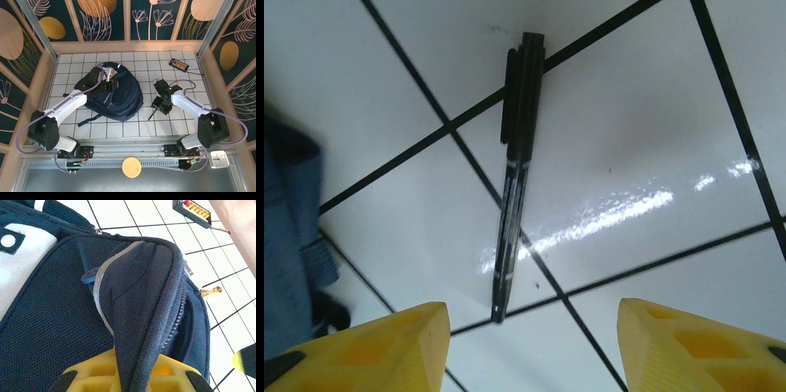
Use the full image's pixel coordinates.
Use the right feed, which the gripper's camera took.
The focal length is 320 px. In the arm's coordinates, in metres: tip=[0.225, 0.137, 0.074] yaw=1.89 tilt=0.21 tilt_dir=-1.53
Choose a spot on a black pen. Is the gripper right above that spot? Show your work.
Black pen: at (513, 172)
Going straight down, the gripper lands at: (556, 223)
Offset right in the image ≈ -0.018 m
Offset up in the image ≈ 0.026 m
Image right, in the arm's axes = (cos(yaw), sin(yaw)) = (cos(1.89), sin(1.89)) = (-0.314, 0.949)
Image up, in the arm's axes = (-sin(yaw), cos(yaw)) = (-0.949, -0.314)
Move = offset right × image right + offset up × image up = -0.018 × (-0.314, 0.949) + 0.026 × (-0.949, -0.314) = (-0.019, -0.025) m
Goal = tip + move = (0.225, 0.137) + (-0.019, -0.025) = (0.206, 0.112) m
Length of the move = √((-0.019)² + (-0.025)²) = 0.031 m
Lined up (within 0.02 m)? 0.031 ≥ 0.02, so no
